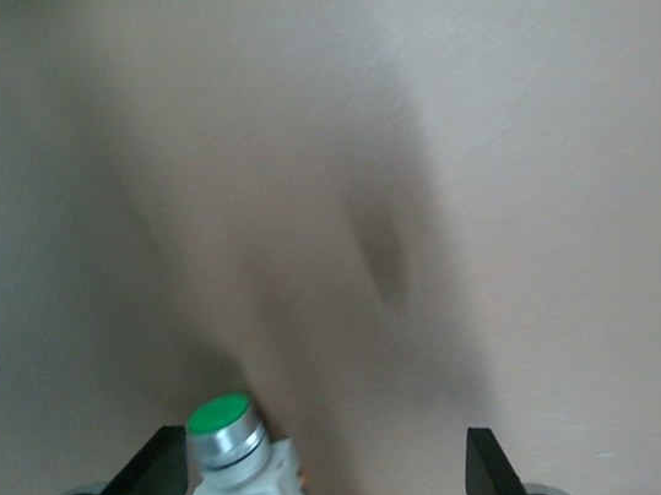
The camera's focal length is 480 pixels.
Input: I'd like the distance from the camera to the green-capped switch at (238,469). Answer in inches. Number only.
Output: 7.2
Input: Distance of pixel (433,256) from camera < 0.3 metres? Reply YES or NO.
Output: YES
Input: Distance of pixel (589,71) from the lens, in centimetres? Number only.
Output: 16.1
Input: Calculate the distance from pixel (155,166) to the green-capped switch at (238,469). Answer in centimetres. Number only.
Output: 12.1
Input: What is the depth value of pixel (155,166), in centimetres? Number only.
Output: 18.5
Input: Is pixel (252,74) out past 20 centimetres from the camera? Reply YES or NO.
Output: NO
